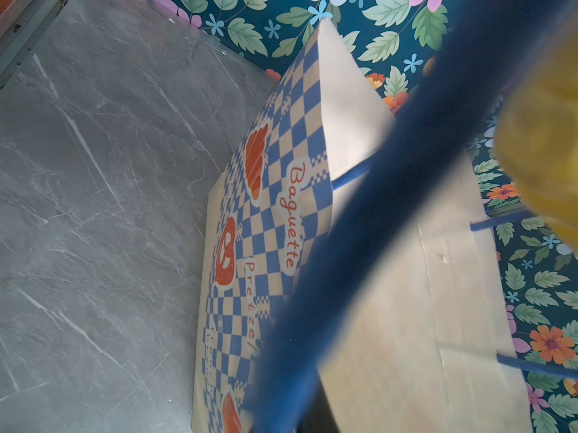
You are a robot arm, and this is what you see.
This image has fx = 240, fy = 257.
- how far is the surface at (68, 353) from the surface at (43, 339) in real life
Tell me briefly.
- About 2.5 centimetres.
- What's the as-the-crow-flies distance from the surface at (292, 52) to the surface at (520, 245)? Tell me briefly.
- Looks like 87.5 centimetres.
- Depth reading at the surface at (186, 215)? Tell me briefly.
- Somewhere near 33.9 centimetres.
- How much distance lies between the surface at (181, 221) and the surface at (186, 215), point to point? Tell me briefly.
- The distance is about 1.0 centimetres.
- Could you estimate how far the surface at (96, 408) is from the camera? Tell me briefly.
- Around 25.1 centimetres.
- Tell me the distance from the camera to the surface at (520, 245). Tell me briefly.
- Estimated at 74.5 centimetres.
